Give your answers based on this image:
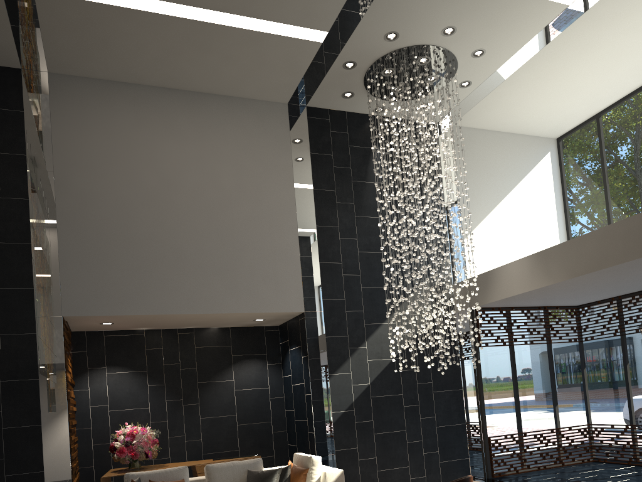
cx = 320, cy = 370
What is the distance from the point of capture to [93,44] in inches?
253

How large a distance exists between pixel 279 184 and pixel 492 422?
16.7ft

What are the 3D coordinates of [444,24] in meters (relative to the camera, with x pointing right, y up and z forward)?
(1.51, 4.23, 6.61)

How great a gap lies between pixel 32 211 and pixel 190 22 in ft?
9.66

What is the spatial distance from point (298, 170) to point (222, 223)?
1473 mm

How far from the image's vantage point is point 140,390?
8219mm

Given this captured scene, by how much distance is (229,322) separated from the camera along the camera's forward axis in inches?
326

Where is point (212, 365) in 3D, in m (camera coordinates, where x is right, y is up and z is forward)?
(-1.74, 0.09, 8.65)

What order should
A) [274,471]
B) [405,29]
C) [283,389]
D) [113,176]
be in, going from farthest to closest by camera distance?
1. [283,389]
2. [113,176]
3. [405,29]
4. [274,471]

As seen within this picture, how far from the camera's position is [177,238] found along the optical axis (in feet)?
24.0

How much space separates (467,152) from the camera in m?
9.22

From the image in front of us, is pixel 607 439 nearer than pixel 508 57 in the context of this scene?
No

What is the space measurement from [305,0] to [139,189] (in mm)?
3045

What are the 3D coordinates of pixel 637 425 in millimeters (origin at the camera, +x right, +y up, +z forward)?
(5121, -875, 8736)

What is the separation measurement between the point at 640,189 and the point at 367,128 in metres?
4.43

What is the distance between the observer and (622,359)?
9.02m

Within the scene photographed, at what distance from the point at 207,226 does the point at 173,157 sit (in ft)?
3.32

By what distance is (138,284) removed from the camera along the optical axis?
23.2 feet

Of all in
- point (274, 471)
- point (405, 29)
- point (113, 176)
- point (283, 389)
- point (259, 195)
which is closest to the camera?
point (274, 471)

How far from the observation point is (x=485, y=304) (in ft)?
28.3

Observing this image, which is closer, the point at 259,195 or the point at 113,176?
the point at 113,176

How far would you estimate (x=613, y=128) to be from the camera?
8.92 metres

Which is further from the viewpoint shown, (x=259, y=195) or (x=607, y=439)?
(x=607, y=439)
